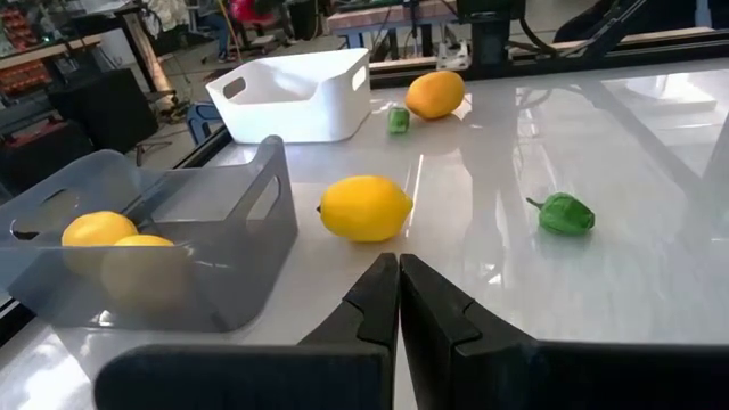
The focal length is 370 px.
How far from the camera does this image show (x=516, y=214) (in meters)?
0.29

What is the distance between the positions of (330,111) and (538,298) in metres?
0.31

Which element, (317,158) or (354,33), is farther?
(354,33)

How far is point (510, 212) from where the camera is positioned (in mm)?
297

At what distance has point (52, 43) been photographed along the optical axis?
9.442 ft

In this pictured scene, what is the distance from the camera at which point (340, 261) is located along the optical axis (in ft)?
0.93

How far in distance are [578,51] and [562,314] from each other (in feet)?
1.58

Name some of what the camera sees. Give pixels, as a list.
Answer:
- grey basket (172, 244)

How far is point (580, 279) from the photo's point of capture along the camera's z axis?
23.2 cm

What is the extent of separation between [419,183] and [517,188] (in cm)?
8.8

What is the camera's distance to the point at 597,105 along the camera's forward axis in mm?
433

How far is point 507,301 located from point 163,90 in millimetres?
4117

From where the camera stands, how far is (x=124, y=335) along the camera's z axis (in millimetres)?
254

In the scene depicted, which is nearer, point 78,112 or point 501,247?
point 501,247

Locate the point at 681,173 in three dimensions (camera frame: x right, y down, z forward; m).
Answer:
(0.261, -0.029, 0.303)

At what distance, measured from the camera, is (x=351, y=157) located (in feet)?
1.39

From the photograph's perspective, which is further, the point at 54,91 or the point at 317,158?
the point at 54,91

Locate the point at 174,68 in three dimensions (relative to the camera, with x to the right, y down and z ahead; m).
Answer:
(-2.346, -1.702, 4.468)
